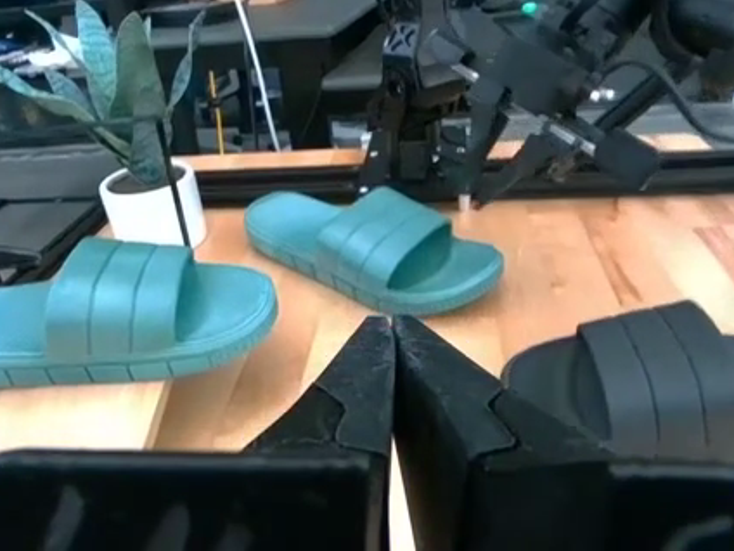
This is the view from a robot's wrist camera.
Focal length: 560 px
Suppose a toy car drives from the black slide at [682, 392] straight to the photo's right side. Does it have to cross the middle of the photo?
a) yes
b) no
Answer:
b
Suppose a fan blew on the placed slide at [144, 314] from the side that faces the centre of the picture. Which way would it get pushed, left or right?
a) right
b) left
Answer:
b
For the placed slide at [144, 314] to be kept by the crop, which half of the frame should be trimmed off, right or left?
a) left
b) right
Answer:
b
